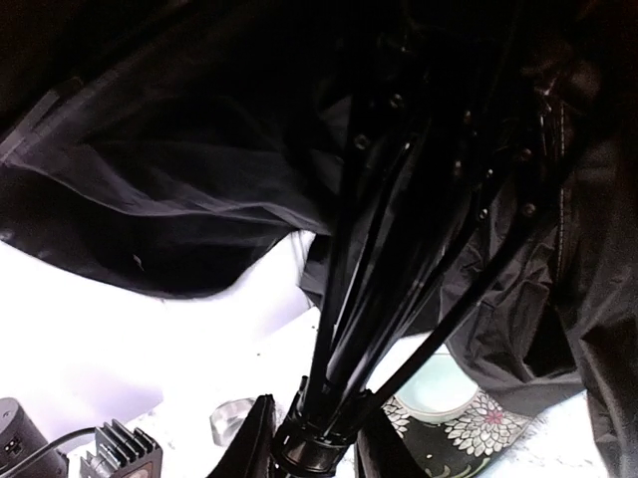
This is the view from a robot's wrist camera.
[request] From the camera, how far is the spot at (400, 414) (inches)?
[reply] Depth: 16.8 inches.
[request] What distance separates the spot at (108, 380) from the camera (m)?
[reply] Roughly 0.559 metres from the viewpoint.
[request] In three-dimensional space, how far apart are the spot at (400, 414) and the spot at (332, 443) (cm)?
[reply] approx 41.6 centimetres
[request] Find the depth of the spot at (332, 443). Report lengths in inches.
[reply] 3.1 inches, roughly.
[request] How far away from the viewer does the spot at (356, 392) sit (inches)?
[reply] Roughly 3.1 inches from the viewpoint.
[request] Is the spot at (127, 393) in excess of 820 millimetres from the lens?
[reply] Nope.
